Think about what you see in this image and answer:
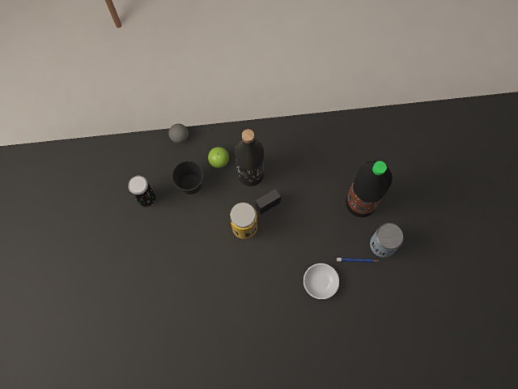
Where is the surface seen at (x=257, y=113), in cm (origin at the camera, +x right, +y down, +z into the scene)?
(-0.5, -35.4, 279.8)

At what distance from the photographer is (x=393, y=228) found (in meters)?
1.675

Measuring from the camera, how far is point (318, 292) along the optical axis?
1.735 metres

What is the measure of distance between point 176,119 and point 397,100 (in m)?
0.981

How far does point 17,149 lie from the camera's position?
1.866 m

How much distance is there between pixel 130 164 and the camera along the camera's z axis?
6.069 ft

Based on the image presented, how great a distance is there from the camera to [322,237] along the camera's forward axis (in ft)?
5.847

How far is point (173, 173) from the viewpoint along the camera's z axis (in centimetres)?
175.9

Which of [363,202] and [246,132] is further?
[363,202]

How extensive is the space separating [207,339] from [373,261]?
0.499 metres

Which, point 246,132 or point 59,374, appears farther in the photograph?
point 59,374

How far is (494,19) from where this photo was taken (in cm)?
291.8

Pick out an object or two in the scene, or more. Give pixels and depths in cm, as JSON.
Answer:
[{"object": "ball", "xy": [178, 133], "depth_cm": 181.7}, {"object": "bottle", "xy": [368, 188], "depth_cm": 156.6}]

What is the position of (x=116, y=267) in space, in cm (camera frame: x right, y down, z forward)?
(-39.6, 20.1, 176.5)

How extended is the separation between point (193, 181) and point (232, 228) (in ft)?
0.638

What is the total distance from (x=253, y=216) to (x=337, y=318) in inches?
14.29

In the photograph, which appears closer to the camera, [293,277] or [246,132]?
[246,132]

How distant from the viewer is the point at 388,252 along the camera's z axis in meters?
1.692
